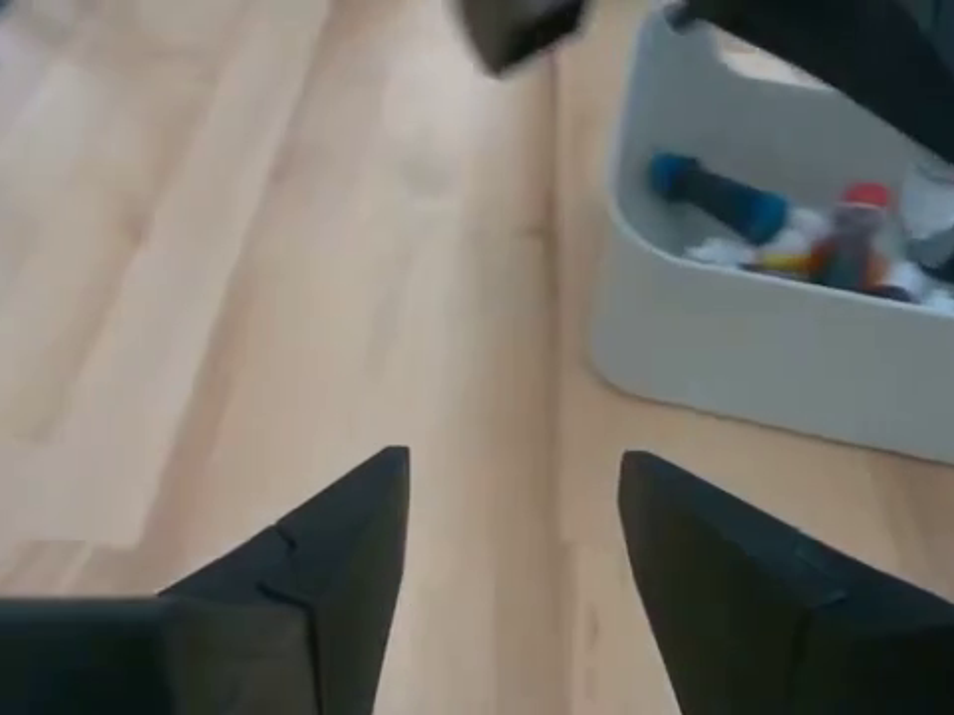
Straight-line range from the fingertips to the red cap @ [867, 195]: 0.224m.
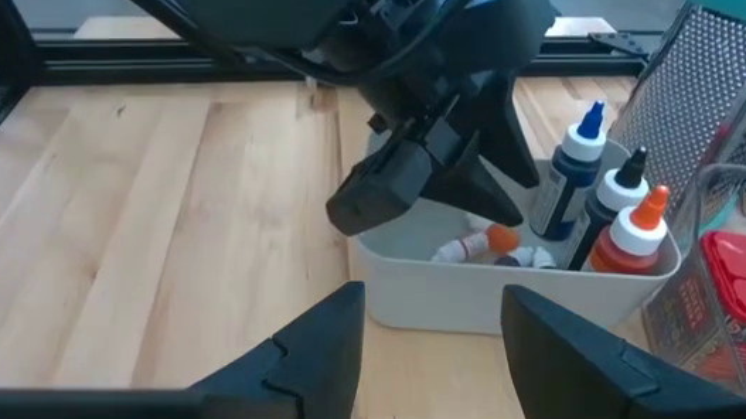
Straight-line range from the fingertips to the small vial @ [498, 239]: 0.258m.
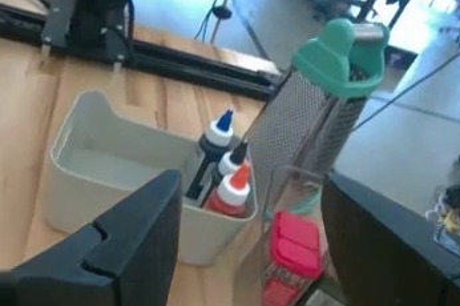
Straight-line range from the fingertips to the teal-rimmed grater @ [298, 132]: 0.394m.
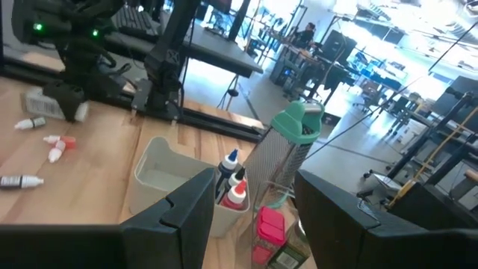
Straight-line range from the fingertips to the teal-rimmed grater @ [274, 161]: 0.395m.
